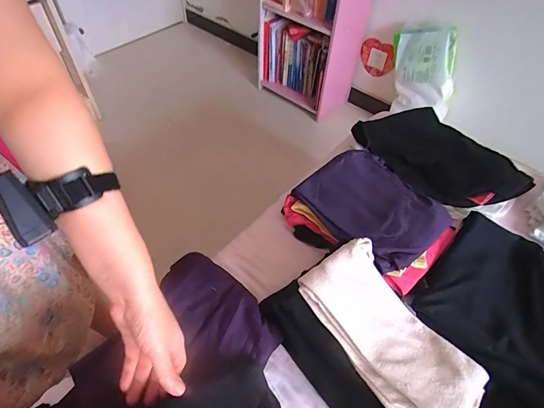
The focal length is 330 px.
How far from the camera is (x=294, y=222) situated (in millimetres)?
612

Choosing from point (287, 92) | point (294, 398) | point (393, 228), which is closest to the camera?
point (294, 398)

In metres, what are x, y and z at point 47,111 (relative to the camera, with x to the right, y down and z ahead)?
(-0.210, -0.087, 0.311)

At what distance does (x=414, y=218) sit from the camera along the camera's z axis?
58.8 cm

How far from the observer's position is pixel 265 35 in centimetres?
183.0

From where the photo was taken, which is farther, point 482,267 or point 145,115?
point 145,115

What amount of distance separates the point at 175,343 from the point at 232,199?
1.644 metres

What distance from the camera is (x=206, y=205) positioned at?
2.068 m

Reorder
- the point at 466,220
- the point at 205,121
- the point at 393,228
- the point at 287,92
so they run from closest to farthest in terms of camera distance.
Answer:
the point at 393,228 < the point at 466,220 < the point at 287,92 < the point at 205,121

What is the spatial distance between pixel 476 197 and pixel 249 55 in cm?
183.6

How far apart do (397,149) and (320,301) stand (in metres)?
0.445

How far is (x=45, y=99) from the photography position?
1.010 feet

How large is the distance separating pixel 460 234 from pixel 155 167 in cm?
187.1

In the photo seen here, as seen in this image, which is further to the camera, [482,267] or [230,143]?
[230,143]

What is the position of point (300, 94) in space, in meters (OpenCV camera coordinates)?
(0.157, -0.609, 1.839)

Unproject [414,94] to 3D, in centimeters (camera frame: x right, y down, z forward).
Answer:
(61.3, -47.3, 143.0)

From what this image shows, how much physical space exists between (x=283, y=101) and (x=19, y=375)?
1.594m

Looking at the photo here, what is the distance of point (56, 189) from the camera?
328mm

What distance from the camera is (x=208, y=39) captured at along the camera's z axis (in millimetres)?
2420

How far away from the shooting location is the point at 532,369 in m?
0.456

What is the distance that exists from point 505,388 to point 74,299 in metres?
0.758

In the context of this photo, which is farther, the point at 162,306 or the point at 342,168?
the point at 342,168

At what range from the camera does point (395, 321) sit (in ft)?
1.500
